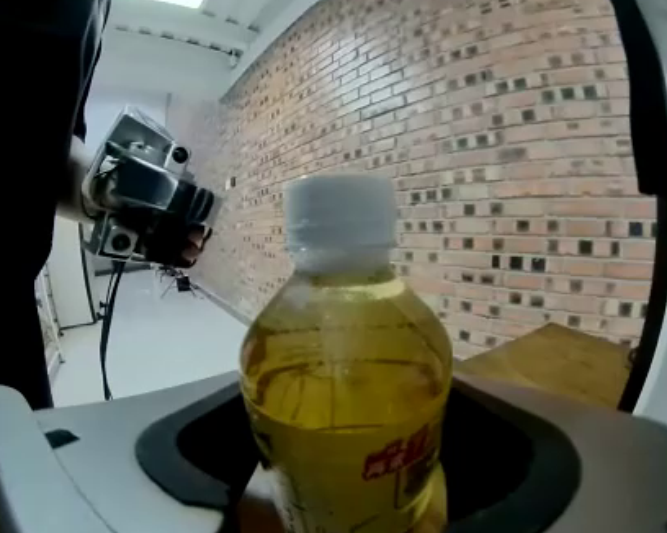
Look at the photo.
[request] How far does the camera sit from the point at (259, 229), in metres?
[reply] 2.075 metres.
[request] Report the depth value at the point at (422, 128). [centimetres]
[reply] 88.9 centimetres.
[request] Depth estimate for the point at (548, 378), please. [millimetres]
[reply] 248 millimetres.
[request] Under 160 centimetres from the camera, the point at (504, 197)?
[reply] Yep.
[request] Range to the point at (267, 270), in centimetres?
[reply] 207.2 centimetres.
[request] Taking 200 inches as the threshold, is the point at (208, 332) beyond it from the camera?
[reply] Nope.
